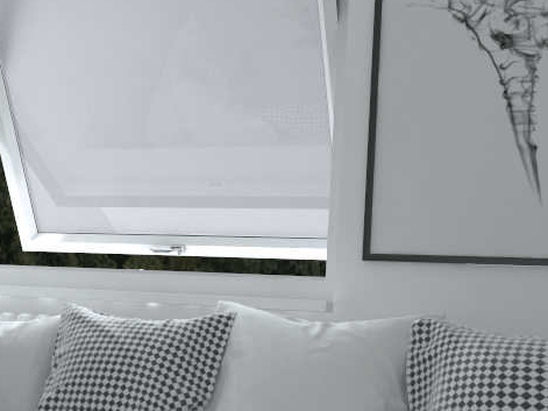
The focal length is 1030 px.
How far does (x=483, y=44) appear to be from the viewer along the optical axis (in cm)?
284

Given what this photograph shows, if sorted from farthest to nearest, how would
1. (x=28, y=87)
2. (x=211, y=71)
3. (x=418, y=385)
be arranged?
(x=28, y=87)
(x=211, y=71)
(x=418, y=385)

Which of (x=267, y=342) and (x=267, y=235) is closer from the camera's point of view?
(x=267, y=342)

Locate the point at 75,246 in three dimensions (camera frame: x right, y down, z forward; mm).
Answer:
(-732, 149, 3752)

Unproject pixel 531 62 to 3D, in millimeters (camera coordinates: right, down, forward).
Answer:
(658, -367, 2796)

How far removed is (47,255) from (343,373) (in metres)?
6.17

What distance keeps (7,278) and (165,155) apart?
0.68m

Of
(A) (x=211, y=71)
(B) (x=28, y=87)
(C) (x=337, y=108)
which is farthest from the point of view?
(B) (x=28, y=87)

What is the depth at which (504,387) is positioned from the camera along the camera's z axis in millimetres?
2191

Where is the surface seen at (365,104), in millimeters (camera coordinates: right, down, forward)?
(250, -279, 2931)

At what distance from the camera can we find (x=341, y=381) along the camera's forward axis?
91.9 inches

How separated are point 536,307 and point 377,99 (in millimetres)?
701

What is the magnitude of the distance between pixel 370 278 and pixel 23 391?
99 centimetres

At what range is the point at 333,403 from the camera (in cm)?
230

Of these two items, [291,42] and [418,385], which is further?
[291,42]

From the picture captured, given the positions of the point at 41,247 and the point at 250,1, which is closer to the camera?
the point at 250,1

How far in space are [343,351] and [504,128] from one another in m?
0.80

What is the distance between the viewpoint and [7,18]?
3498 mm

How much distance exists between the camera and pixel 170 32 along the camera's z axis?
334cm

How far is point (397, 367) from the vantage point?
239 cm

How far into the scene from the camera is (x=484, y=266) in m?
2.77

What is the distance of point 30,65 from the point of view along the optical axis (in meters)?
3.54

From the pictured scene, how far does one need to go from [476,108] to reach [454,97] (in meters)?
0.07
